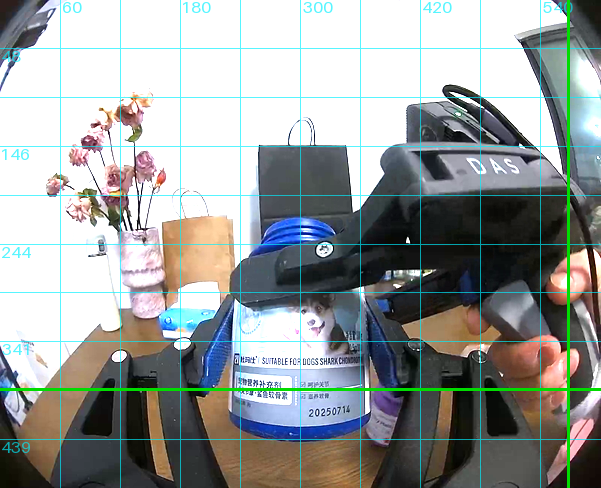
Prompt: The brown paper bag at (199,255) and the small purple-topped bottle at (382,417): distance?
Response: The distance from the brown paper bag at (199,255) to the small purple-topped bottle at (382,417) is 0.542 meters.

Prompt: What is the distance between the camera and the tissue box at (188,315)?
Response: The distance between the lens and the tissue box at (188,315) is 0.417 meters.

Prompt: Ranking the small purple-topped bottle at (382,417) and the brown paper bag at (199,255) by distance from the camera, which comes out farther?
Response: Ranking the small purple-topped bottle at (382,417) and the brown paper bag at (199,255) by depth, the farther comes out as the brown paper bag.

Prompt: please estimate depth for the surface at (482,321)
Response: Along the camera's viewing axis, the surface at (482,321) is 0.086 meters out.

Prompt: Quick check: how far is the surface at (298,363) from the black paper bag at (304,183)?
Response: The Euclidean distance from the surface at (298,363) to the black paper bag at (304,183) measures 0.553 meters.

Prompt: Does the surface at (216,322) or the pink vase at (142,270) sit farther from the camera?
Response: Comparing the surface at (216,322) with the pink vase at (142,270), the object at greater depth is the pink vase at (142,270).

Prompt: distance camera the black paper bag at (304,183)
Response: From the viewpoint of this photo, the black paper bag at (304,183) is 0.588 meters away.

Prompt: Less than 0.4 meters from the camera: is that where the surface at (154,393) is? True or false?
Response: True.

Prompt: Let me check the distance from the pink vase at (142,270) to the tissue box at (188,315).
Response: Taking depth into account, the pink vase at (142,270) and the tissue box at (188,315) are 0.191 meters apart.

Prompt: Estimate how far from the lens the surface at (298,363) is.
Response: From where the picture was taken, the surface at (298,363) is about 0.067 meters away.

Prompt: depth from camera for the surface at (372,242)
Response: From the viewpoint of this photo, the surface at (372,242) is 0.064 meters away.

